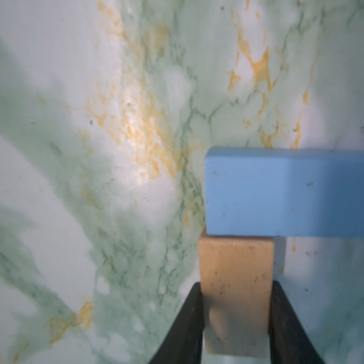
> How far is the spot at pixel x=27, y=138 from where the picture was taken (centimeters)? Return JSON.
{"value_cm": 10.0}
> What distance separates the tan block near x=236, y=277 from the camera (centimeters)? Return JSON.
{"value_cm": 8.0}
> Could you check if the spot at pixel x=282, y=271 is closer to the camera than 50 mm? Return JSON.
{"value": false}
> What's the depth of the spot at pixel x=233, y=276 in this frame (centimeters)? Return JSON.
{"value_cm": 8.0}
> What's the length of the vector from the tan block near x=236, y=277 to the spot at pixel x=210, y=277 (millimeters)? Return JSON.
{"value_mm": 11}
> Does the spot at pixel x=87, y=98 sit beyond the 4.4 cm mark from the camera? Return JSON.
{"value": true}
